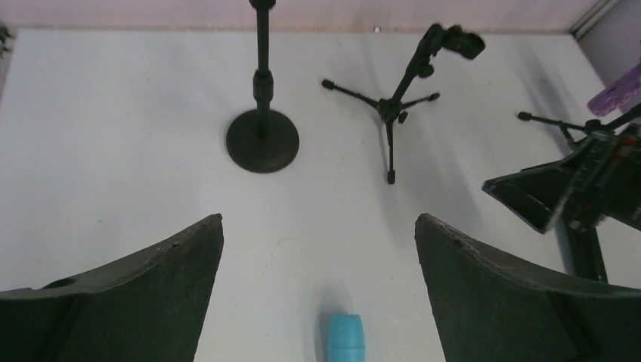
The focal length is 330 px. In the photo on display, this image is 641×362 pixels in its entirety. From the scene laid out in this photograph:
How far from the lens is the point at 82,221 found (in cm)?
41.4

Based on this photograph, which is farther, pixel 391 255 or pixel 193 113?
pixel 193 113

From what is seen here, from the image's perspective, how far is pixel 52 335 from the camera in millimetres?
56

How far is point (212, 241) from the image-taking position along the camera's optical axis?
0.441 feet

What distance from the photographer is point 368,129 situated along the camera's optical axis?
54.7 cm

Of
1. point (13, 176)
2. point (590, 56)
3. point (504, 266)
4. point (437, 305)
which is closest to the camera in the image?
point (504, 266)

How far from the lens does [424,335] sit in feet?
1.394

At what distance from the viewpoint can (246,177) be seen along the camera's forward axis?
47.6cm

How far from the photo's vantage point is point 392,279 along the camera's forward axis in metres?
0.448

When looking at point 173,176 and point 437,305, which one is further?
point 173,176

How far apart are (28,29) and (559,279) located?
0.736 metres

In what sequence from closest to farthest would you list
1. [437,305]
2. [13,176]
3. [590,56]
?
[437,305] → [13,176] → [590,56]

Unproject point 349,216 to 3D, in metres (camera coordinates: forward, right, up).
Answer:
(0.476, 0.042, -0.053)

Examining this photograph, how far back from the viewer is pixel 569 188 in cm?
27.9

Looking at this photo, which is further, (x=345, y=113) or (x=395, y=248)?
(x=345, y=113)

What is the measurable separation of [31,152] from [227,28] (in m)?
0.364

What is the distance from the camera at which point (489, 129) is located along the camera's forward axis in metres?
0.591

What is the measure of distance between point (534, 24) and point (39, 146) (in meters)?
0.983

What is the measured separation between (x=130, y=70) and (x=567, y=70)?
0.862m

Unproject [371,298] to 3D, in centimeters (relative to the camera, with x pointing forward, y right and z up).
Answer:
(43.3, 6.8, -15.6)

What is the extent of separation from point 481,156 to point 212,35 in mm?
517

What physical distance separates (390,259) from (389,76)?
0.338 metres

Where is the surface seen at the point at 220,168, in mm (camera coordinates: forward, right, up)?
(475, -146, 18)
